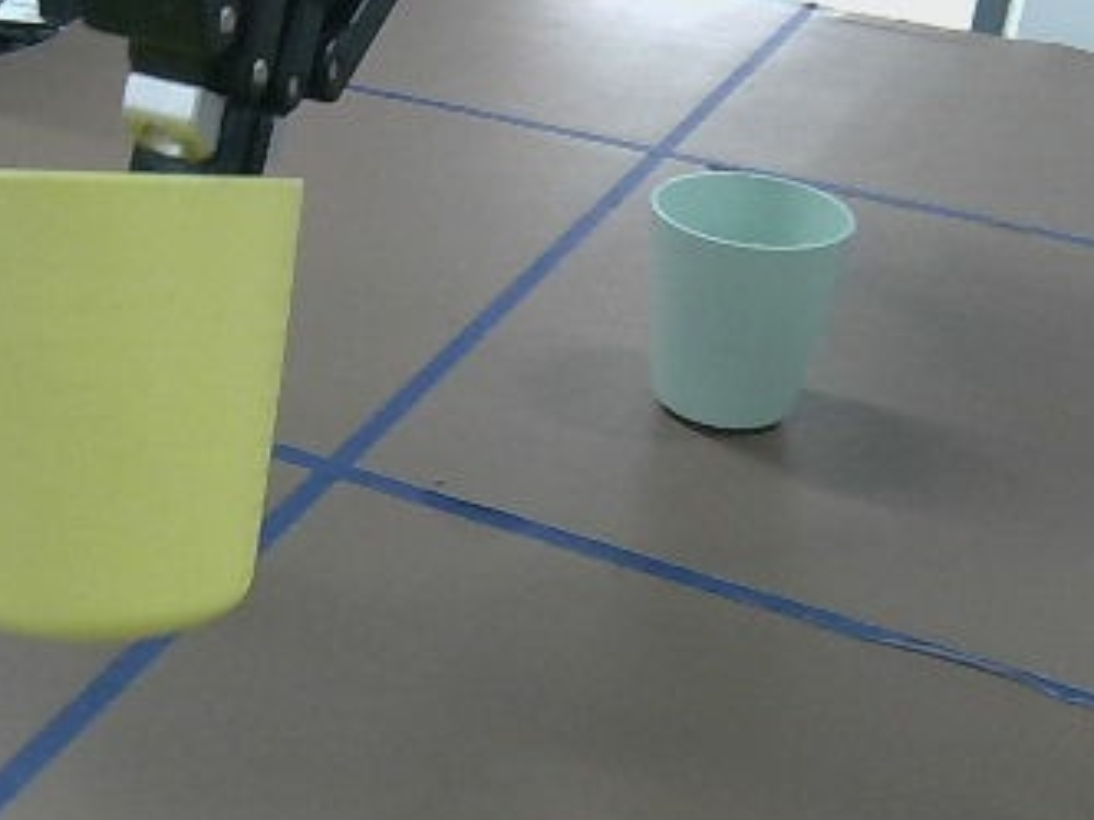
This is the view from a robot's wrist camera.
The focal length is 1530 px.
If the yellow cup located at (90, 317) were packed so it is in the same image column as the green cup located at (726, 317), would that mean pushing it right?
Yes
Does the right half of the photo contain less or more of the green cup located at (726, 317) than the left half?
More
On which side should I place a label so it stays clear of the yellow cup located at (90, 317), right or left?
Right
